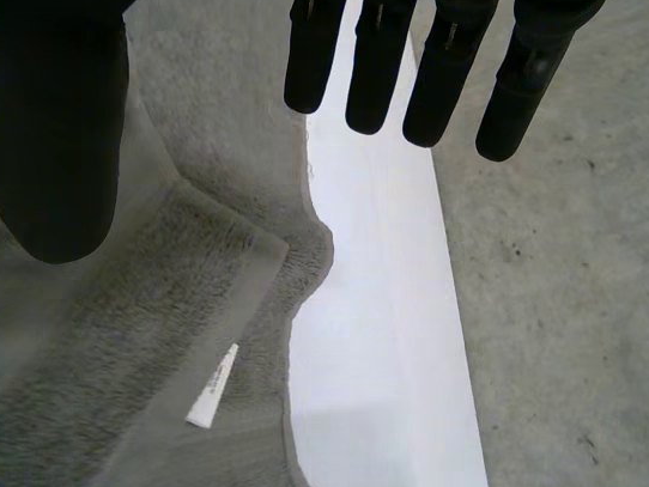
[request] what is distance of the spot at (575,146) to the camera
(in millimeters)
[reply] about 513 millimeters
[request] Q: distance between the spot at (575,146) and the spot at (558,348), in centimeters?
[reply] about 21.8 centimeters
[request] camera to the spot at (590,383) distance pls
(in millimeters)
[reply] about 491 millimeters
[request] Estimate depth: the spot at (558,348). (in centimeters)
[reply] about 51.3 centimeters
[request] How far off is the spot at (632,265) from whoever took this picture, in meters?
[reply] about 0.474 meters
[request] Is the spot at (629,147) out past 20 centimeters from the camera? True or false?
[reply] true
